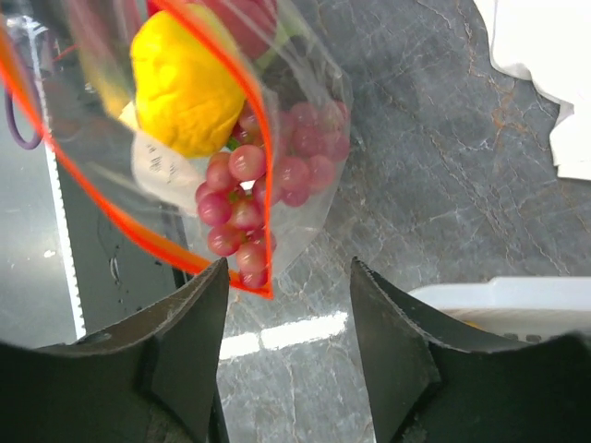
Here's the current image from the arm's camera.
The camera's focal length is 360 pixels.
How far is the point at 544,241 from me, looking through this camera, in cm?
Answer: 27.9
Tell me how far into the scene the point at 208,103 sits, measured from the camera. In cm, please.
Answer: 15.2
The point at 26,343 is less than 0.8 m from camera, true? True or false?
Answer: true
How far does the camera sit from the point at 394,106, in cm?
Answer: 31.3
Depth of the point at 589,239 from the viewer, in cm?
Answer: 27.2
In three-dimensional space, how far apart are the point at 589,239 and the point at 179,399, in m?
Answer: 0.316
